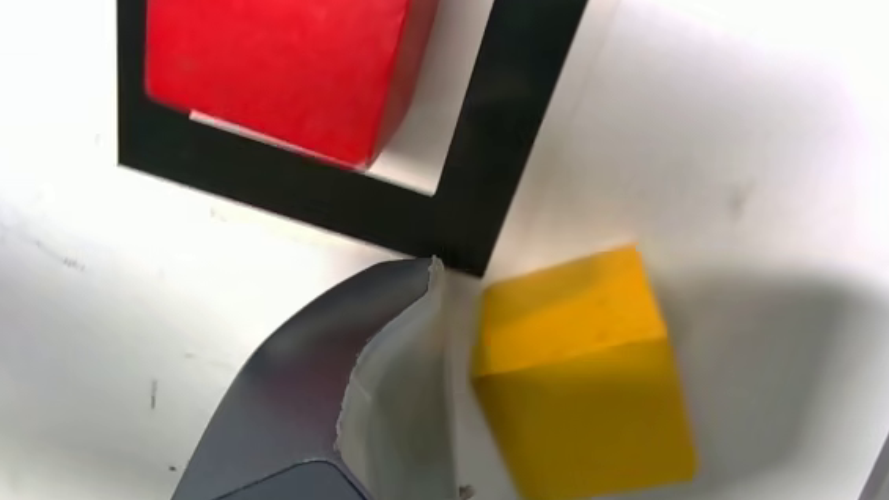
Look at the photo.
If you were moving the yellow cube near (582,376) instead, would you move it left or right, as the camera sees it, to put it dead centre? left
If a person looks straight into the lens, is the red cube near (285,38) on their right side relative to the yellow cube near (582,376)? yes
If someone viewed this photo upside down, would the red cube near (285,38) look higher than the yellow cube near (582,376) to them? no
